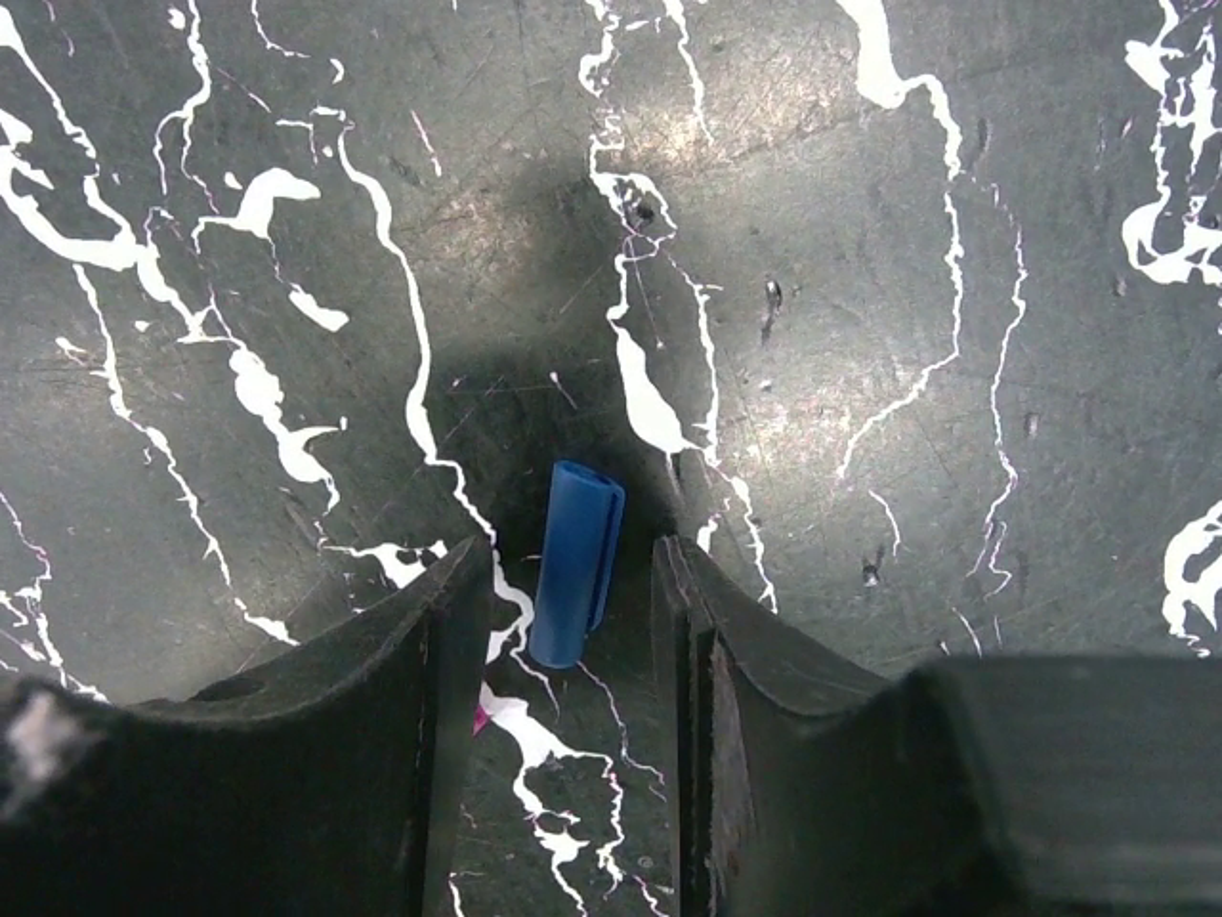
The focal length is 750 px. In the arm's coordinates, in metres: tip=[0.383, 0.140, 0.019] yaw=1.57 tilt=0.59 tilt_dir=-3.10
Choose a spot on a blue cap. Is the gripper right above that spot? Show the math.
Blue cap: at (587, 501)
Spot straight below the gripper: (571, 550)
Gap right in the image ≈ 0.003 m
Gap up in the image ≈ 0.012 m
Image right, in the arm's axes = (cos(yaw), sin(yaw)) = (cos(1.57), sin(1.57)) = (0.001, 1.000)
Image up, in the arm's axes = (-sin(yaw), cos(yaw)) = (-1.000, 0.001)
Move = gap right × image right + gap up × image up = 0.003 × (0.001, 1.000) + 0.012 × (-1.000, 0.001) = (-0.012, 0.003) m
New position = tip + move = (0.383, 0.140) + (-0.012, 0.003) = (0.371, 0.143) m
Distance to move = √((-0.012)² + 0.003²) = 0.012 m
Lined up (within 0.02 m)? 0.012 < 0.02, so yes
